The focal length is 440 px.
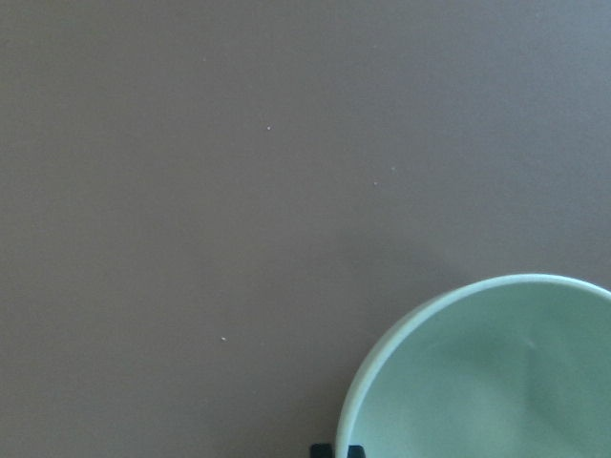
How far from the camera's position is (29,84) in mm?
201

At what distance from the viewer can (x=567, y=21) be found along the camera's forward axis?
8.99 inches

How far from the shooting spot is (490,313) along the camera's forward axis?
185 mm

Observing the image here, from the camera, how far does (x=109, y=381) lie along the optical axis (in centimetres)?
19.5

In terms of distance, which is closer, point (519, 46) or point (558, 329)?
point (558, 329)

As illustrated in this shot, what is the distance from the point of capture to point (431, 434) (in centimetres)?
19.4

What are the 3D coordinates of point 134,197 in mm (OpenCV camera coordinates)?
(-78, -16, 202)

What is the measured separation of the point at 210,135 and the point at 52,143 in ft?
0.230

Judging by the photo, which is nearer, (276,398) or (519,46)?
(276,398)

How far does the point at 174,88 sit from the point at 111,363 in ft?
0.419

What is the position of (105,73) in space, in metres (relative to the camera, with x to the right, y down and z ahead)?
(-0.092, -0.073, 0.204)

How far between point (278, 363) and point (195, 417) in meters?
0.044

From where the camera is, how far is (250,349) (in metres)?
0.202

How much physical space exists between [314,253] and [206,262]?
0.163 ft

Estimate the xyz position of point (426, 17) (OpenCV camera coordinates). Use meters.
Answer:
(0.060, -0.106, 0.220)

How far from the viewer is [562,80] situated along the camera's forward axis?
0.740ft

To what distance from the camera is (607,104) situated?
8.93 inches

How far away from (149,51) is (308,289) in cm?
13.4

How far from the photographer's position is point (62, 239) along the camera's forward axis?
197mm

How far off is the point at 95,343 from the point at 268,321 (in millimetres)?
76
